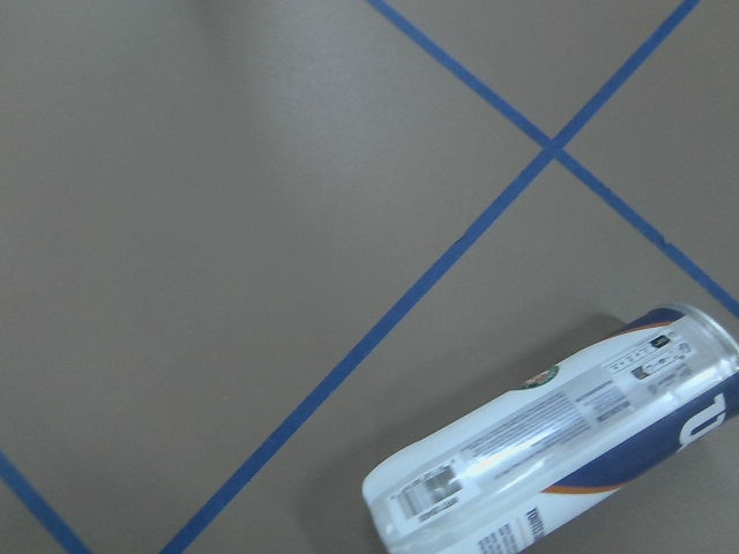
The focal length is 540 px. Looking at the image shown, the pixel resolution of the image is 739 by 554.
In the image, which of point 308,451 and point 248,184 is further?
point 248,184

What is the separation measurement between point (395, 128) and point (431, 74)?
0.171ft

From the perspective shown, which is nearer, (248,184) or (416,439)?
(416,439)

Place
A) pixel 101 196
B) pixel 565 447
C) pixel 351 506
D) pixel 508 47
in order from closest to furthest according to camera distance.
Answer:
1. pixel 565 447
2. pixel 351 506
3. pixel 101 196
4. pixel 508 47

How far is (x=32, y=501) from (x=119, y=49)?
309mm

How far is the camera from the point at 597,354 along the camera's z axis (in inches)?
11.83

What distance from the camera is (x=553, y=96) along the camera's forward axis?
0.400m

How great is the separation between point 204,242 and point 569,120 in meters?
0.278

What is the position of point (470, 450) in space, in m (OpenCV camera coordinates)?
(0.053, 0.090, 0.281)

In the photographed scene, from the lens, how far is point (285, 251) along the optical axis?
364 mm

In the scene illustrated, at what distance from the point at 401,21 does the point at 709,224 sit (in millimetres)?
271

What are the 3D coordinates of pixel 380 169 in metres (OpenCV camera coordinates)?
(0.008, -0.078, 0.380)

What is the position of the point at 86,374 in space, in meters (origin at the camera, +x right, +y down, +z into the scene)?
(-0.180, 0.061, 0.340)

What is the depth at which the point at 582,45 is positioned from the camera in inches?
16.15

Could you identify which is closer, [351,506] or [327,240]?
[351,506]

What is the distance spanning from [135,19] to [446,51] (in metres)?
0.231

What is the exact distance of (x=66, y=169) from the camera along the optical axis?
1.203 feet

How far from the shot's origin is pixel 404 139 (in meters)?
0.386

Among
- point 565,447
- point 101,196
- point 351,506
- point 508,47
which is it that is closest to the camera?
point 565,447

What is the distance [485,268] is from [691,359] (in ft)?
0.440

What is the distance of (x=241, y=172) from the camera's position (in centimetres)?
37.3

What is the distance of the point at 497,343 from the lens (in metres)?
0.359

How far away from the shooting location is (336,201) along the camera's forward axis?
373mm
